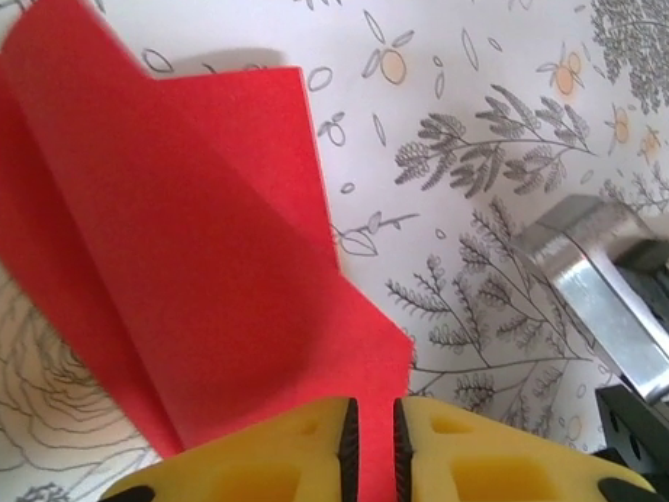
Quick sanity check: is the red paper seen at [205, 235] closer than 2.8 inches to the end effector tips? Answer yes or no. Answer: Yes
